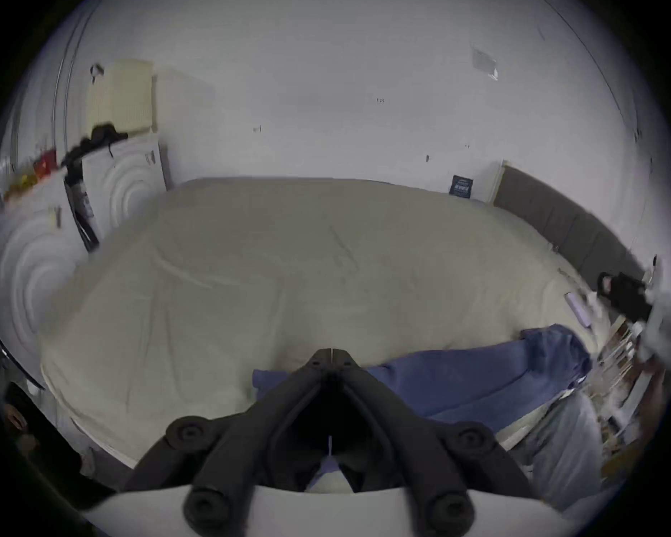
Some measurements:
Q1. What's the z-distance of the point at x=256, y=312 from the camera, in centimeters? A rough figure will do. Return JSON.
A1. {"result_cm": 30}

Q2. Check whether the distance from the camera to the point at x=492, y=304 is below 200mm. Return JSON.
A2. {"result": false}

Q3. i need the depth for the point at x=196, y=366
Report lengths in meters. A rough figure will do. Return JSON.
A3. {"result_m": 0.21}

